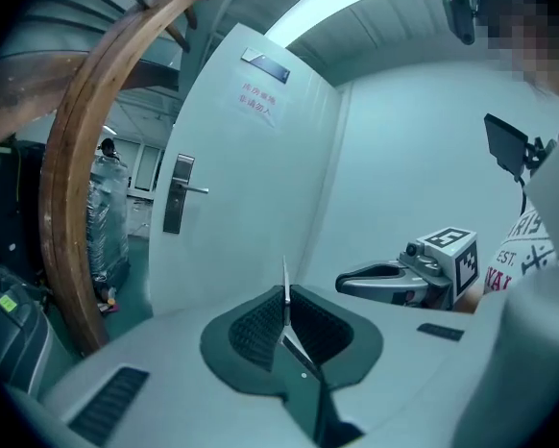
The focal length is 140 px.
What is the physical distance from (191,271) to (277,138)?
0.817 m

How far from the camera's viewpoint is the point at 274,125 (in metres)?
0.680

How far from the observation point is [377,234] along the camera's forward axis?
0.668 meters

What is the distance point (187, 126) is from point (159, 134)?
449.3 centimetres

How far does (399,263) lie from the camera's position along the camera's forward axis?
6.93 inches

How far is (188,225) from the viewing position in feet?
1.981

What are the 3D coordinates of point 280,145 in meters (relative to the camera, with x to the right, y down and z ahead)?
(0.005, -0.428, 0.729)

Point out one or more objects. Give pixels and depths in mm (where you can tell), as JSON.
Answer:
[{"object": "door", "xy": [248, 161], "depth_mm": 669}, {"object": "key", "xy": [285, 283]}]

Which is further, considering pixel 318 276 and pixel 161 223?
pixel 318 276

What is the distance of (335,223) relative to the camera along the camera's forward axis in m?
0.852

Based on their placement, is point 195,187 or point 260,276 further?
point 260,276

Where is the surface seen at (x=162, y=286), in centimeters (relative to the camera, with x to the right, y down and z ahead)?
(-57.6, 31.1, 58.6)

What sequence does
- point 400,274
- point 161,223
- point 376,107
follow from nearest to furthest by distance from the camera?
point 400,274
point 161,223
point 376,107

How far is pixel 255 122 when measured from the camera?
0.632 m

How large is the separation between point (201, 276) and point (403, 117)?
141.3cm

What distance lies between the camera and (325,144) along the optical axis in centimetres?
87.0

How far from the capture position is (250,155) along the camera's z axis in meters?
0.665

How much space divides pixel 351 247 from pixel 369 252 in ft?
0.350
